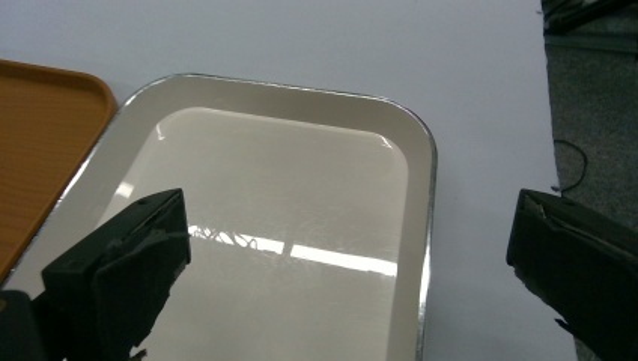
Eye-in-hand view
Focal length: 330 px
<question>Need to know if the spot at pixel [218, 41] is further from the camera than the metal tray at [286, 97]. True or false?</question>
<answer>true</answer>
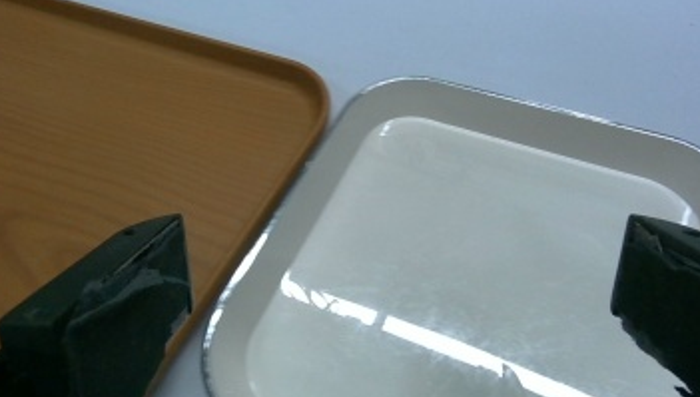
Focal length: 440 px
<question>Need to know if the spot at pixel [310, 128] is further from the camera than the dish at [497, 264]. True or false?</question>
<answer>true</answer>
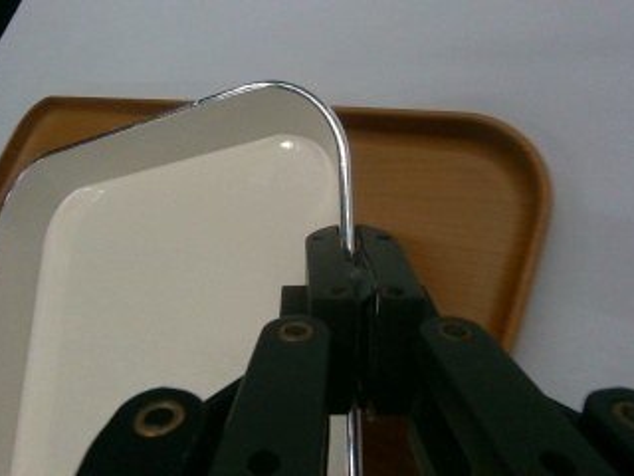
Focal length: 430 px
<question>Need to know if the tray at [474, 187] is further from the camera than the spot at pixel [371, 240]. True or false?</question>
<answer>true</answer>
